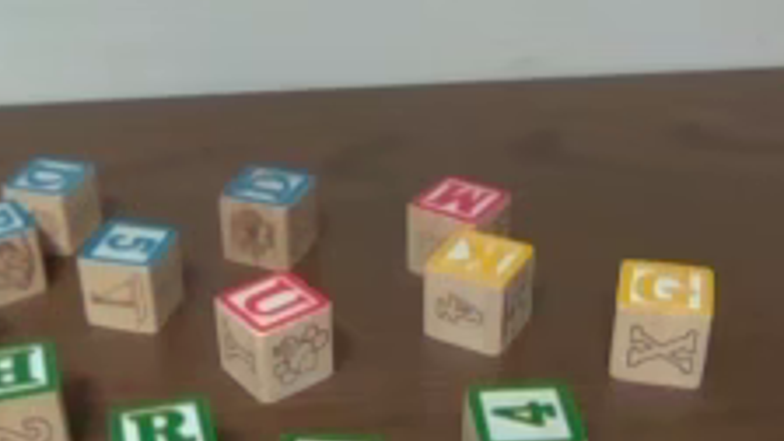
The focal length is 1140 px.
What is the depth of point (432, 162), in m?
0.538
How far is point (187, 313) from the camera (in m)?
0.442
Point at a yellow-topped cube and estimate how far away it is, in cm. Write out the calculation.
Location: (666, 292)
Endpoints: (656, 381), (669, 263)
Size in pixels = √((669 - 656)² + (381 - 263)²) = 119 px
Physical size ≈ 4.0 cm
Distance from the camera = focal length · physical size / size in pixels = 1140 · 4.0 / 119 = 38.3 cm
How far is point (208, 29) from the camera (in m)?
0.608
